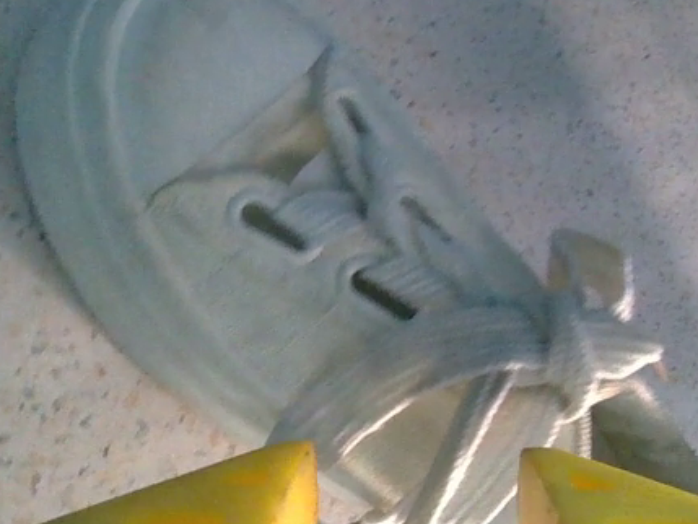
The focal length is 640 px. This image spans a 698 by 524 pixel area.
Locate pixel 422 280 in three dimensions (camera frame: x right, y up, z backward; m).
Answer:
(0.018, -0.004, -0.152)

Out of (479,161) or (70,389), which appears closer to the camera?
(70,389)

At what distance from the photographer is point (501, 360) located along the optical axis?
13.3 cm

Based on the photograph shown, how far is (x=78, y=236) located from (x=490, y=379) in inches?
4.06

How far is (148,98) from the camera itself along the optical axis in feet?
0.477

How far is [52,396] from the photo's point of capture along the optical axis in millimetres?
173

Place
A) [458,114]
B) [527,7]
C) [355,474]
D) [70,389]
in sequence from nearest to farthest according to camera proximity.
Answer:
[355,474], [70,389], [458,114], [527,7]

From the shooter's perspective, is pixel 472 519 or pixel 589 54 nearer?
pixel 472 519

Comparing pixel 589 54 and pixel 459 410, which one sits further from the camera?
pixel 589 54

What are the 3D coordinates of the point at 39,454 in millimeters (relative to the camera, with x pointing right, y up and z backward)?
(-78, -49, -169)

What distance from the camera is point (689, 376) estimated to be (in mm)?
310

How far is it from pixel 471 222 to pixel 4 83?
0.430ft

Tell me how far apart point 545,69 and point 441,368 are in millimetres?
202

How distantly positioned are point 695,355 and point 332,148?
0.824ft

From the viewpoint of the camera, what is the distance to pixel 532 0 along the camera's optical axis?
28.8cm

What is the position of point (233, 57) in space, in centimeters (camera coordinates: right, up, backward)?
(-2.7, 4.9, -15.3)

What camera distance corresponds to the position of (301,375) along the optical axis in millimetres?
157

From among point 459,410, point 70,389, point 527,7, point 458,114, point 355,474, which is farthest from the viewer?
point 527,7

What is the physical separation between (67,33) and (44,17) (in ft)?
0.144

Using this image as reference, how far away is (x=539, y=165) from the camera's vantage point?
27.5 cm

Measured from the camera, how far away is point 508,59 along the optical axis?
275mm

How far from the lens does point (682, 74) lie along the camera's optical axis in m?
0.345

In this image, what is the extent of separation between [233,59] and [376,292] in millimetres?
65
